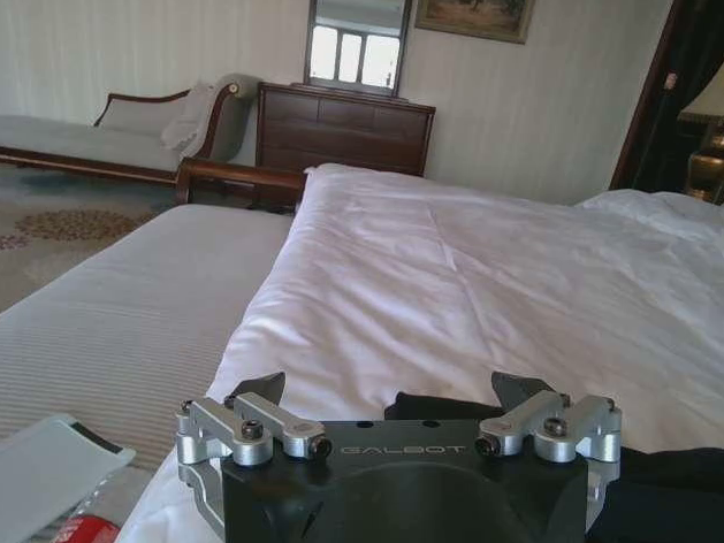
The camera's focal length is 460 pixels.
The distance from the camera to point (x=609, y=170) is 3.54 metres.
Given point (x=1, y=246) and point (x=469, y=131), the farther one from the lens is point (x=469, y=131).
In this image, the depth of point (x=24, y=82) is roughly 3.33 metres.
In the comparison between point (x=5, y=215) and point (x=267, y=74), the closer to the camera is point (x=5, y=215).
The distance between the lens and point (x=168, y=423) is 0.60 metres.
